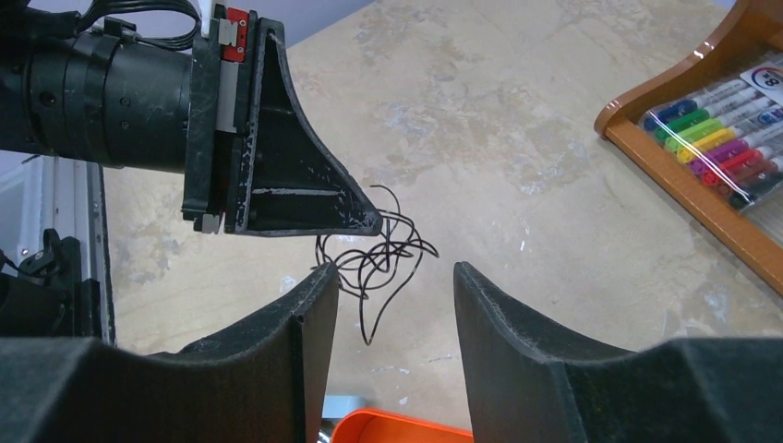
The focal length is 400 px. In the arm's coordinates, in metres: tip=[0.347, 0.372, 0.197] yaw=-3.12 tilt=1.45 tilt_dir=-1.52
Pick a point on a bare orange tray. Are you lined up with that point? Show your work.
Bare orange tray: pixel (749, 32)
Going straight down, the gripper lands at: (454, 372)
Offset right in the picture ≈ 0.261 m
Offset up in the picture ≈ 0.236 m
Picture right, in the arm's axes = (cos(yaw), sin(yaw)) = (cos(-3.12), sin(-3.12)) = (-1.000, -0.022)
Picture up, in the arm's axes = (-sin(yaw), cos(yaw)) = (0.022, -1.000)
Move = offset right × picture right + offset up × picture up = 0.261 × (-1.000, -0.022) + 0.236 × (0.022, -1.000) = (-0.256, -0.242) m
Goal = tip + move = (0.347, 0.372) + (-0.256, -0.242) = (0.091, 0.130) m
Distance to move = √((-0.256)² + (-0.242)²) = 0.352 m
Lined up (within 0.02 m)? 0.352 ≥ 0.02, so no
